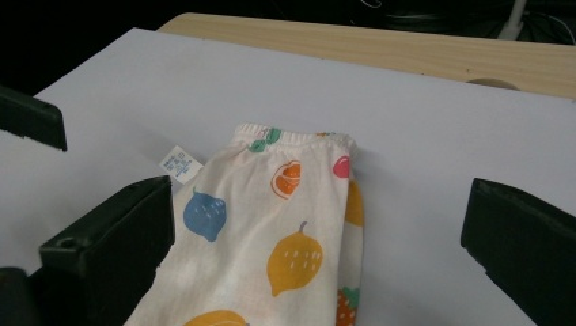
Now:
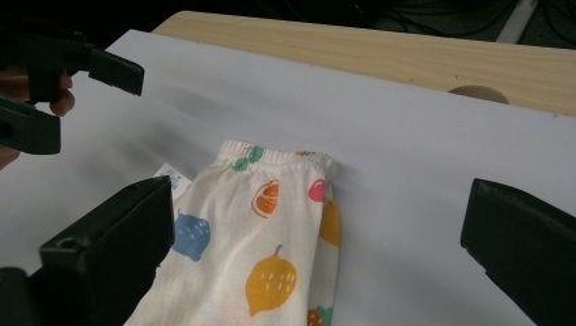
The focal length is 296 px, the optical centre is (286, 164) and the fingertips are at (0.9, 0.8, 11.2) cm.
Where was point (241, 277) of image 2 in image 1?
[261, 258]
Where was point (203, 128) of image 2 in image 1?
[211, 115]
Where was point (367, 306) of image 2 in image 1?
[396, 286]
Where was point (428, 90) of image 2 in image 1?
[445, 80]
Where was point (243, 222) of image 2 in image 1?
[262, 202]
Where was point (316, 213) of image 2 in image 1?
[342, 189]
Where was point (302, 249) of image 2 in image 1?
[328, 225]
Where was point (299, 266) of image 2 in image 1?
[326, 243]
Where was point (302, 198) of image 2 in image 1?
[326, 175]
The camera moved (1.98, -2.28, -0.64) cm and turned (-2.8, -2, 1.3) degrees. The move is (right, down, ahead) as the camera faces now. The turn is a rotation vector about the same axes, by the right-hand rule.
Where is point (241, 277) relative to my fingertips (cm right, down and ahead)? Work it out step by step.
In image 1: (261, 258)
Lens distortion: small
Corrected for the turn = (261, 258) rotated by (2.8, 2, -1.3) degrees = (274, 243)
Disparity in y = 243 - 277 = -34 px
Pixels from centre = 243 - 164 = 79 px
Depth = (focal length * move down - pixels from centre * move ahead) / disparity = (296 * (-2.28) - 79 * (-0.64)) / (-34) = (-674.88 - (-50.56)) / (-34) = -624.32 / (-34) = 18.4 cm
Right of the camera = (x - centre x) * depth / focal length = (241 - 286) * 18.4 / 296 = -2.8 cm
Down from the camera = (y - centre y) * depth / focal length = (277 - 164) * 18.4 / 296 = 7.0 cm
Offset = (right, down, depth) - fingertips = (-2.8, 7.0, 18.4) - (0.9, 0.8, 11.2) = (-3.7, 6.2, 7.2) cm
Between the fingers? no
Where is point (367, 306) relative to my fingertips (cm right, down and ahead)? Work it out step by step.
In image 1: (396, 286)
Lens distortion: small
Corrected for the turn = (396, 286) rotated by (2.8, 2, -1.3) degrees = (408, 268)
Disparity in x = 408 - 367 = 41 px
Pixels from centre = 408 - 286 = 122 px
Depth = (focal length * move right - pixels from centre * move ahead) / disparity = (296 * 1.98 - 122 * (-0.64)) / 41 = (586.08 - (-78.08)) / 41 = 664.16 / 41 = 16.2 cm
Right of the camera = (x - centre x) * depth / focal length = (367 - 286) * 16.2 / 296 = 4.4 cm
Down from the camera = (y - centre y) * depth / focal length = (306 - 164) * 16.2 / 296 = 7.8 cm
Offset = (right, down, depth) - fingertips = (4.4, 7.8, 16.2) - (0.9, 0.8, 11.2) = (3.5, 7.0, 5.0) cm
Between the fingers? no
